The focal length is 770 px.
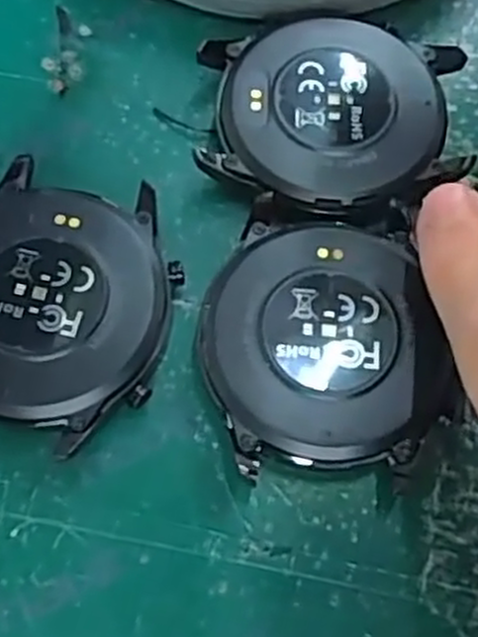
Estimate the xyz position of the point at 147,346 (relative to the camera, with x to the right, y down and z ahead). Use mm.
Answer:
(-16, 5, 136)

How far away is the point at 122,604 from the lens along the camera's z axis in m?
0.13

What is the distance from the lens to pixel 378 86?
152mm

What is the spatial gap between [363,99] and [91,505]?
3.65 inches

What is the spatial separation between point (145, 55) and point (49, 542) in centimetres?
10.3

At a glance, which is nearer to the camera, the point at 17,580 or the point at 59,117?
the point at 17,580

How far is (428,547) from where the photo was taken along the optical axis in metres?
0.13

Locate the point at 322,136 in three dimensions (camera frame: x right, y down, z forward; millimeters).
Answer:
(16, -35, 148)

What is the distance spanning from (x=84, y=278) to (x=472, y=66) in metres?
0.10

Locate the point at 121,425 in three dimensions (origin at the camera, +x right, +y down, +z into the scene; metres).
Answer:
(-0.021, 0.020, 0.139)

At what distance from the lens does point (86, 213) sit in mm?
143

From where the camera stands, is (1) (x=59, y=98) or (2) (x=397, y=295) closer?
(2) (x=397, y=295)

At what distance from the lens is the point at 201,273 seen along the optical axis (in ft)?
0.49

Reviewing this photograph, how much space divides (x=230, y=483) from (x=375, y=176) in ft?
0.21

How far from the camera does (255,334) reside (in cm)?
13.4

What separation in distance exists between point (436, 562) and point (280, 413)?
0.04m

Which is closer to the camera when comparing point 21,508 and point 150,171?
point 21,508

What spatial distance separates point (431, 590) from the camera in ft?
0.43

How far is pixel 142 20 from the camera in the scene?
17.0 centimetres

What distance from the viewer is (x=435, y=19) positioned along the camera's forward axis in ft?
0.56

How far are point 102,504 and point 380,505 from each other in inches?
1.92
